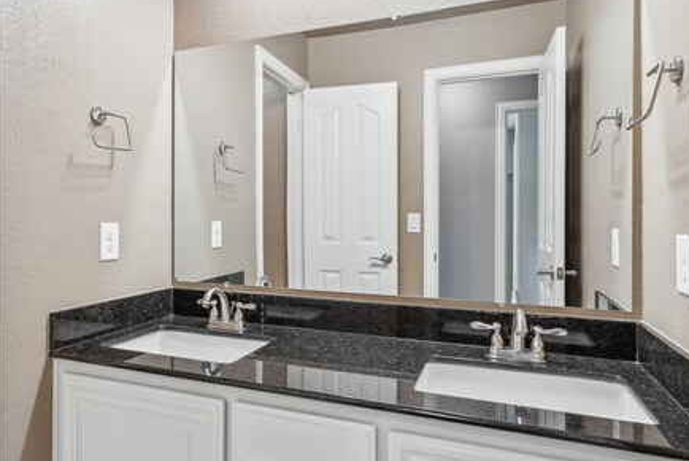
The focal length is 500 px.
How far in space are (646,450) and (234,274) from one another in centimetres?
132

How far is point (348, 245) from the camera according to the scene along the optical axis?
1.70 m

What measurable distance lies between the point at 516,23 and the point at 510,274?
74 cm

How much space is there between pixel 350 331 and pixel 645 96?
1.06 m

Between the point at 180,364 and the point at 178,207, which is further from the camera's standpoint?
the point at 178,207

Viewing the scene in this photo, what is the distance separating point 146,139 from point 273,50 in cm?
56

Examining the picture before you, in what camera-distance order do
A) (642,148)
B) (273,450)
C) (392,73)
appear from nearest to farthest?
(273,450), (642,148), (392,73)

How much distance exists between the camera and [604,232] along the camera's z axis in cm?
144

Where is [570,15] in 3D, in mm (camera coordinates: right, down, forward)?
(635, -611, 1469)

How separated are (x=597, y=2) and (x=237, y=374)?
1383mm

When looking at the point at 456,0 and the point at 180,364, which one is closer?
the point at 180,364

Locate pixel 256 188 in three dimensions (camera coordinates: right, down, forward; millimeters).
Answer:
(-324, -154, 1801)

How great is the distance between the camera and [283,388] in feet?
3.76

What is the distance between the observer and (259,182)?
1795mm

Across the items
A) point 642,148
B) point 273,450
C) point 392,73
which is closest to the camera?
point 273,450

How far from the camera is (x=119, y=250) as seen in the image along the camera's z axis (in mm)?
1634

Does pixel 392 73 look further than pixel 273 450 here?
Yes

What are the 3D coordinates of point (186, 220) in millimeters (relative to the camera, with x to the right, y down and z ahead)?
(-608, -40, 1878)

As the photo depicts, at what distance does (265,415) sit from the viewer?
1168 millimetres

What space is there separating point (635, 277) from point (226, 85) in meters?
1.44

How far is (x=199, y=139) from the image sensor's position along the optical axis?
6.15 ft

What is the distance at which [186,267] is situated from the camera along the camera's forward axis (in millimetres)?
1880

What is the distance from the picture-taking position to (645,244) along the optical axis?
1367 mm
